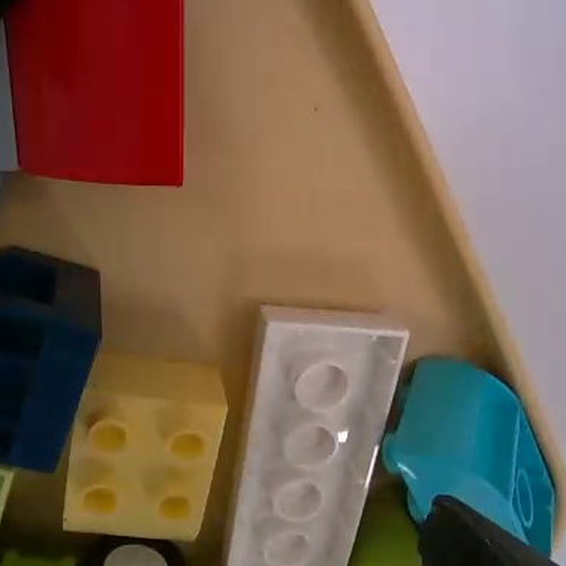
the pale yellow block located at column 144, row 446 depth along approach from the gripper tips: 0.03 metres
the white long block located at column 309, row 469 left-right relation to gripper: Right
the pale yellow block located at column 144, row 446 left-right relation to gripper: Left
